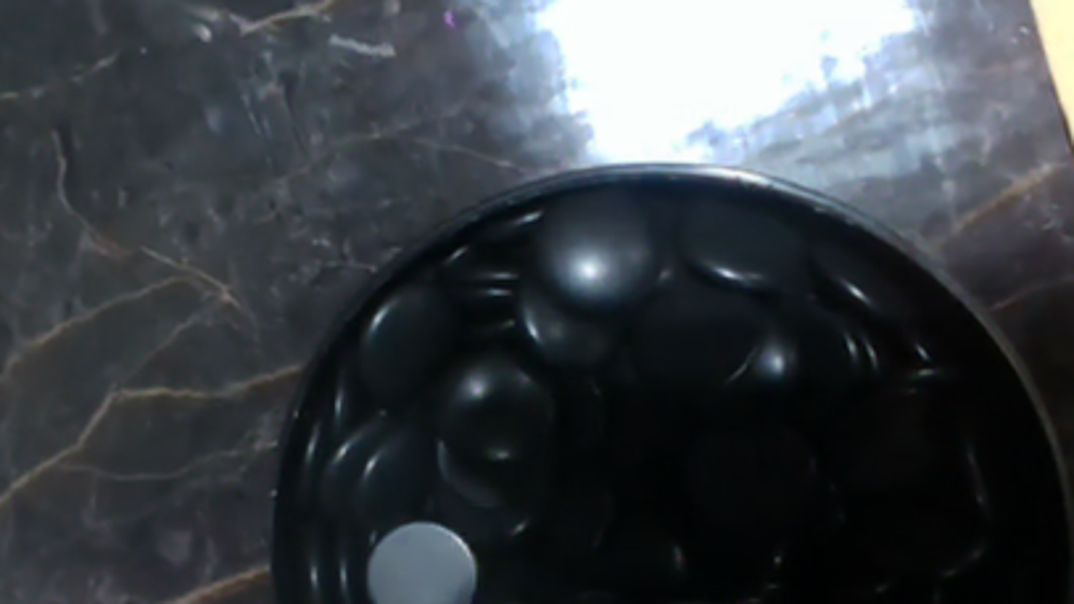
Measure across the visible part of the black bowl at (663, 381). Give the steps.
True size: about 12.0 cm
Edges: (286, 428), (1048, 428)
Size in the image = 1048 - 286 = 762 px
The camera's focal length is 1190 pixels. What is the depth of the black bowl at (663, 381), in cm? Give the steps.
Depth = focal length * true size / size in the image = 1190 * 12.0 / 762 = 18.7 cm
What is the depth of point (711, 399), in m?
0.201
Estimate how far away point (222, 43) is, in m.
0.251
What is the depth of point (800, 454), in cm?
19.9
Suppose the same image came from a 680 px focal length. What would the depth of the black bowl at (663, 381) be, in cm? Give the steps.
Depth = focal length * true size / size in the image = 680 * 12.0 / 762 = 10.7 cm
